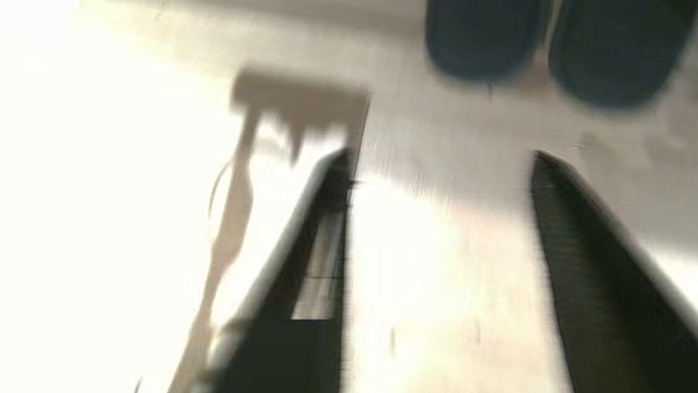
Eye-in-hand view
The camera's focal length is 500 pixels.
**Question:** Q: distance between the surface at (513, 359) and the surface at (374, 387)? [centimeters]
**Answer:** Approximately 13.1 centimeters.

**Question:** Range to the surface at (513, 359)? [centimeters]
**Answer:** That's 43.4 centimeters.

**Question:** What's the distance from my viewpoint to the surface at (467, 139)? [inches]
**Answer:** Maybe 17.0 inches.

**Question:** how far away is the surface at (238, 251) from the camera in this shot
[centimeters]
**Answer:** Its depth is about 49.5 centimeters.

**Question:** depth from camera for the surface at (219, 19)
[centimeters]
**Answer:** Looks like 48.3 centimeters.

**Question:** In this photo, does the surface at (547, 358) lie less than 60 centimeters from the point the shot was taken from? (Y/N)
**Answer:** Y

